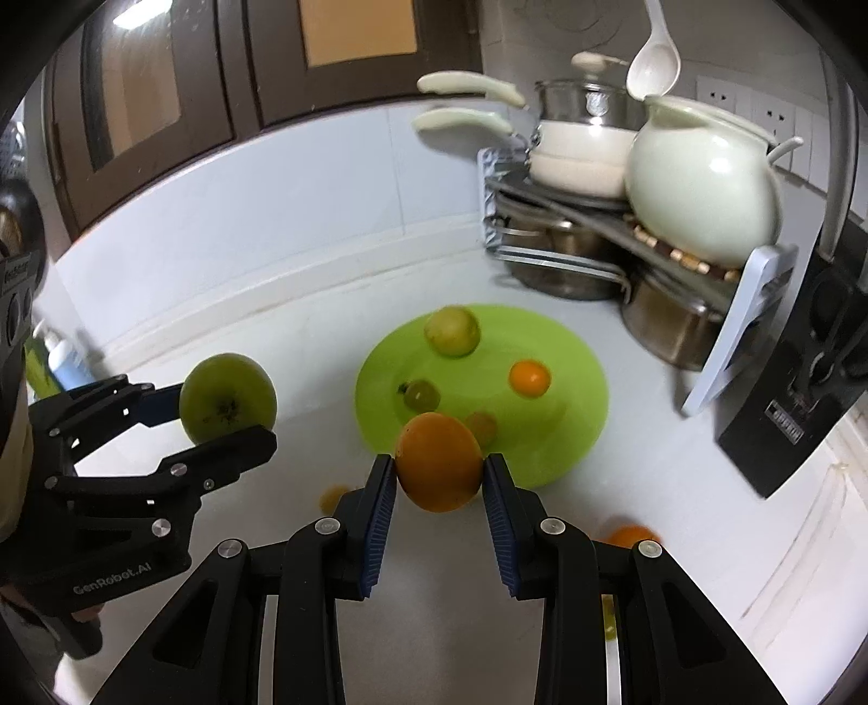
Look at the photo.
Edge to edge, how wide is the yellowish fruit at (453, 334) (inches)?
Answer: approximately 1.9 in
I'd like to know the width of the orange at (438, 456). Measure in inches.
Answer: approximately 1.2 in
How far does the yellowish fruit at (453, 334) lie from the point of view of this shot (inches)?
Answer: approximately 11.9 in
